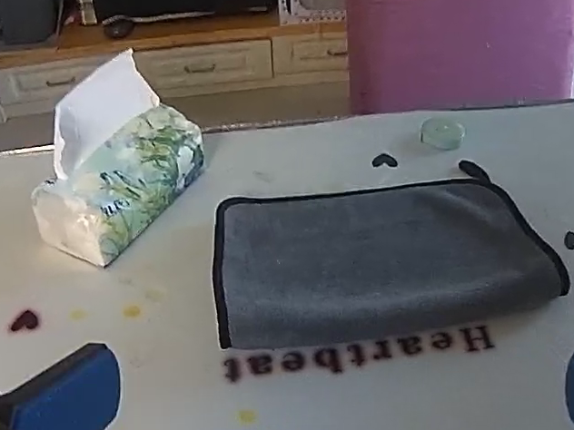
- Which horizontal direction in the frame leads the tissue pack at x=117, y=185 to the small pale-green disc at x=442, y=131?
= right
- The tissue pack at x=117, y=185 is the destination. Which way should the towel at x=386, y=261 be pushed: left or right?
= left
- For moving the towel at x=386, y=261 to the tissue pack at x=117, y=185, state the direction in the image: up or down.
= up
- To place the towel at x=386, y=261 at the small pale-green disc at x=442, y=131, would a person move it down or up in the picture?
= up
